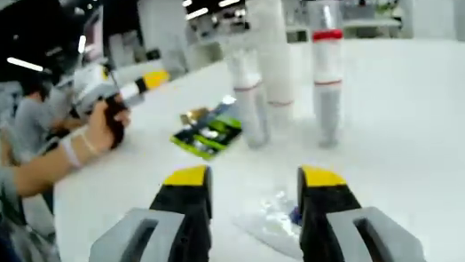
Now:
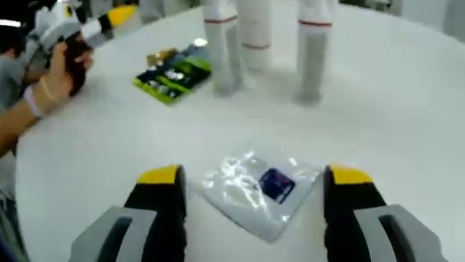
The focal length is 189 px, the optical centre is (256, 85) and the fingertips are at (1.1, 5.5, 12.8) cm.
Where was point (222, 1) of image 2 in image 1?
[247, 70]
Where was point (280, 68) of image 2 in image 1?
[304, 119]
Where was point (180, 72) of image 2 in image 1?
[214, 130]
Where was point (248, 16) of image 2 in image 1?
[271, 78]
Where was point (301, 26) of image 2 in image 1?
[316, 86]
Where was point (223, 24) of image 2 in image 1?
[251, 90]
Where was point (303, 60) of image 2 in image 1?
[321, 116]
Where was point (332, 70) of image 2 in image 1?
[349, 115]
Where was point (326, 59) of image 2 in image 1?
[340, 111]
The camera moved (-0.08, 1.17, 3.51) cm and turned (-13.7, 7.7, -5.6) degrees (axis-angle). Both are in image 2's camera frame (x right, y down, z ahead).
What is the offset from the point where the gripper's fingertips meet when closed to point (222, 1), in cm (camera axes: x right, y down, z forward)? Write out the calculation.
In image 1: (247, 70)
Lens distortion: too large to triangulate
Depth by eye ≈ 16.4 cm
Right of the camera ≈ -3.2 cm
Down from the camera ≈ -8.0 cm
From the fingertips = (right, down, depth) - fingertips = (-3.2, -8.0, 16.4) - (1.1, 5.5, 12.8) = (-4.3, -13.5, 3.6) cm
If I closed now, would that point be between the fingertips? no
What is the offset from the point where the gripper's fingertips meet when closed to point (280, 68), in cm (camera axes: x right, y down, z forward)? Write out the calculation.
In image 1: (304, 119)
Lens distortion: small
With the camera's turn undone = (304, 119) rotated by (13.7, -7.7, 5.6) degrees = (276, 76)
Parallax in y = 76 - 68 = 8 px, too small to triangulate
Depth by eye ≈ 25.5 cm
Right of the camera ≈ 3.4 cm
Down from the camera ≈ -2.3 cm
From the fingertips = (right, down, depth) - fingertips = (3.4, -2.3, 25.5) - (1.1, 5.5, 12.8) = (2.3, -7.8, 12.7) cm
If I closed now, would that point be between the fingertips? no
